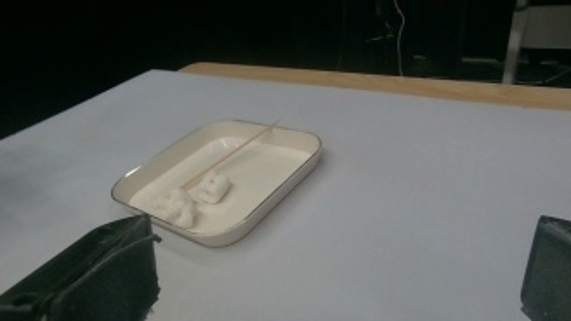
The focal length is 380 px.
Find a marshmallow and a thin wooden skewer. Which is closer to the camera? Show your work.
Marshmallow: at (214, 186), depth ≈ 31.8 cm
Thin wooden skewer: at (268, 129), depth ≈ 37.2 cm
Compare the depths: 31.8 < 37.2
Closer: marshmallow
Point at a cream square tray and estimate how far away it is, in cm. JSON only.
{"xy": [271, 165], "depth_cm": 34.6}
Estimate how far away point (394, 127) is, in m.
0.36
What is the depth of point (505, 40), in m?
1.54
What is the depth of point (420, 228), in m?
0.26
